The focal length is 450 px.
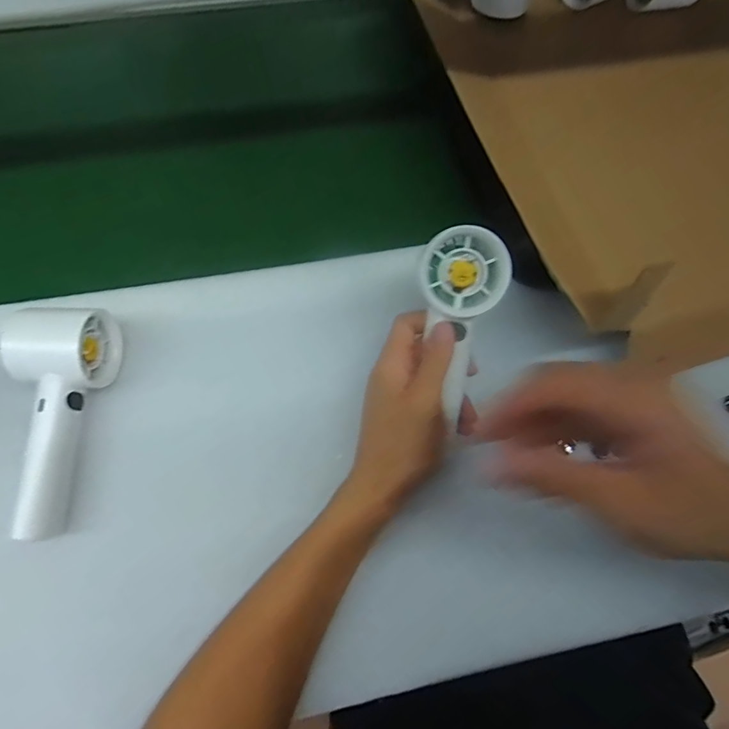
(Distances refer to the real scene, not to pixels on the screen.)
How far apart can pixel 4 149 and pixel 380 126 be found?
0.602m

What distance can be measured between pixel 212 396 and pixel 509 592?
0.276 m

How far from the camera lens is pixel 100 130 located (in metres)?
0.758

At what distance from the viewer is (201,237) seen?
83.8 cm

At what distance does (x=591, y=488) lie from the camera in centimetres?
17.9

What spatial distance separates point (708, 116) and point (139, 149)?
837 millimetres

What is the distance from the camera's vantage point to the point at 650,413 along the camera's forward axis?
0.169 meters

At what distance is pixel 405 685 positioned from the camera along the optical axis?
0.302 m

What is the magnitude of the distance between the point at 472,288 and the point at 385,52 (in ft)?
1.418

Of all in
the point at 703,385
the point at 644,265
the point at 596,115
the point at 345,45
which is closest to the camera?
the point at 596,115

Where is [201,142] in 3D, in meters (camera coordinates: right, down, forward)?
(-0.281, -0.381, 0.774)

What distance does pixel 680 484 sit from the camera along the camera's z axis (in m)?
0.173

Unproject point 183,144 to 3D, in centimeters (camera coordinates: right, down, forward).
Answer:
(-31.3, -38.0, 77.8)

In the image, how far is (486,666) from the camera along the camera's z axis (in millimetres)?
307

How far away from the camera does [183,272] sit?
86.3cm

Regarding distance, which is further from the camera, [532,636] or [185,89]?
[185,89]

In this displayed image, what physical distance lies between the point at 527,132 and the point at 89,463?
0.421m

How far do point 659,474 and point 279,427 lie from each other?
0.957 feet

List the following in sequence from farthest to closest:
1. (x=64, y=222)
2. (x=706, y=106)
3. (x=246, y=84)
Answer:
(x=64, y=222), (x=246, y=84), (x=706, y=106)

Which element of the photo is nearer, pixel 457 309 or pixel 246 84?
pixel 457 309

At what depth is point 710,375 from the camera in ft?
1.174

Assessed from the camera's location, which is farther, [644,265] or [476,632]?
[644,265]

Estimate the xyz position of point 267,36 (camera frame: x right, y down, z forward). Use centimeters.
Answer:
(-14.0, -47.3, 65.0)
